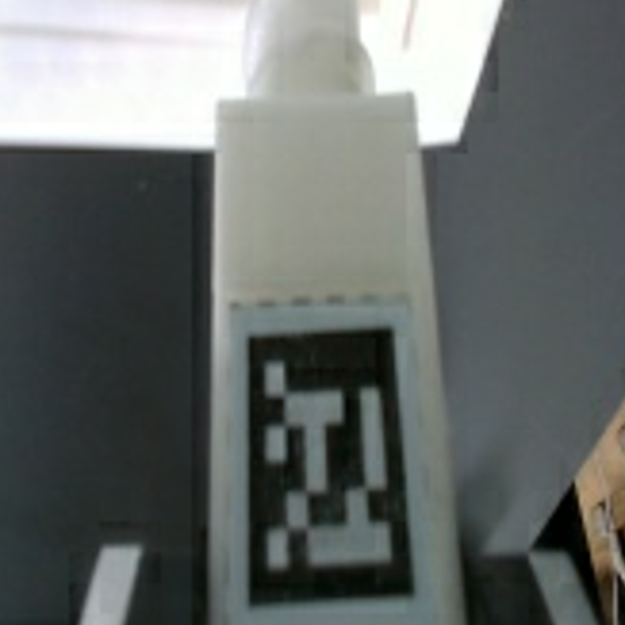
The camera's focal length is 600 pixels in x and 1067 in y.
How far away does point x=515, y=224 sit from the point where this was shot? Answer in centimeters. Somewhere near 23.8 centimeters.
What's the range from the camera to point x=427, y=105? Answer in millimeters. Around 160 millimeters.
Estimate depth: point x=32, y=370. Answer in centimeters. I'd say 24.9 centimeters.
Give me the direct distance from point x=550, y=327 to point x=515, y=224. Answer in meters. roughly 0.054 meters
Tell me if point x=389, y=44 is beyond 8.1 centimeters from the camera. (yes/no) yes
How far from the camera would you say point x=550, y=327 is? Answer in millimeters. I'd estimate 278 millimeters.
